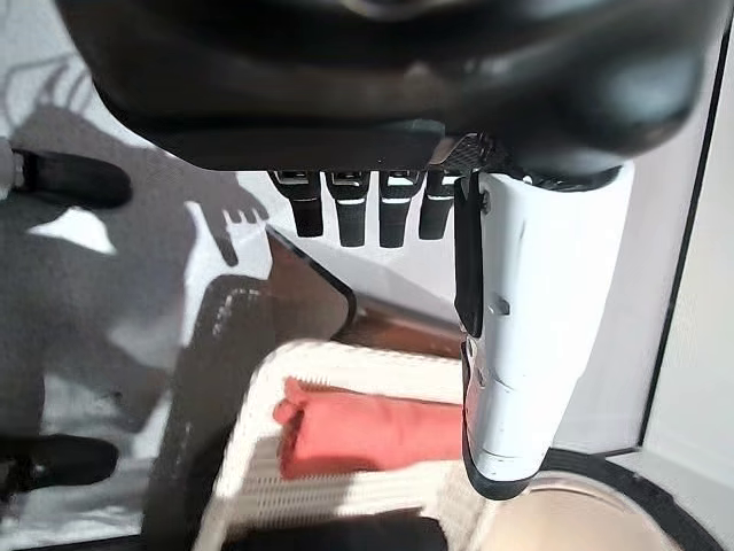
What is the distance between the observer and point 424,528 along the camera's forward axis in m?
0.475

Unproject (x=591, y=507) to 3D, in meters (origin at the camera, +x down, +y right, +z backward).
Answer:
(0.360, 0.327, -0.563)

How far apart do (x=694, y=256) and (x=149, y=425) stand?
1.644 metres

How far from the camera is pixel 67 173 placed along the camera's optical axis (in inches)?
19.16

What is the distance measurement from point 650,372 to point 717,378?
223 millimetres

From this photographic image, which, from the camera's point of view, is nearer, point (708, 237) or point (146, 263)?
point (146, 263)

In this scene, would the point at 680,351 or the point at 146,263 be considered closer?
the point at 146,263

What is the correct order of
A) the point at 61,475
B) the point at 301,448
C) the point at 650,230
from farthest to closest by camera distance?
the point at 650,230 > the point at 61,475 > the point at 301,448

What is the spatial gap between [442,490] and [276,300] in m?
0.403

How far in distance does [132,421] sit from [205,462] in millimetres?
144

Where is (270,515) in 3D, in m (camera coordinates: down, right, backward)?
(0.242, -0.105, -0.367)

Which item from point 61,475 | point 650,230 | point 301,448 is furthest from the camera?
point 650,230

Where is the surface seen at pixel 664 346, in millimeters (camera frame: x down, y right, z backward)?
(267, 1026, -1318)

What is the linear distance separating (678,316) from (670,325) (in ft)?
0.136

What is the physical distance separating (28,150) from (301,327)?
1.524 feet

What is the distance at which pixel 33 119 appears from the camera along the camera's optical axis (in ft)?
1.573

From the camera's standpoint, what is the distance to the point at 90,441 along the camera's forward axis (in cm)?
57.1

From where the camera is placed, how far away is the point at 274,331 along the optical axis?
2.232ft

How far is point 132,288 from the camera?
0.567 meters

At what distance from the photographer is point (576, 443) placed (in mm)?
1203

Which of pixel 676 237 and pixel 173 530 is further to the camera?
pixel 676 237

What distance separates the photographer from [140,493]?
2.034 feet

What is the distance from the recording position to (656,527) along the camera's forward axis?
19.87 inches
